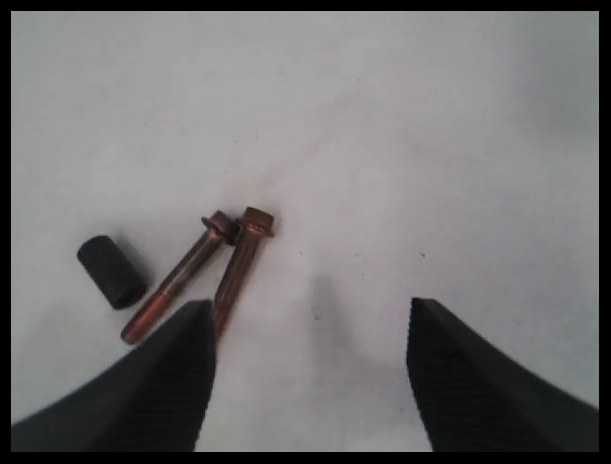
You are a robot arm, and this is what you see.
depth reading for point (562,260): 181mm
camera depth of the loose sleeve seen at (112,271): 199mm
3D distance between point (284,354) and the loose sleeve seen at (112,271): 83mm
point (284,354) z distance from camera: 189mm
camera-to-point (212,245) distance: 196mm
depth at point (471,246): 188mm
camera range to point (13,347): 210mm
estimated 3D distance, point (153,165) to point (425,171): 130mm
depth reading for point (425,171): 200mm
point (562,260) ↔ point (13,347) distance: 241mm
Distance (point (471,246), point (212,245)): 109mm
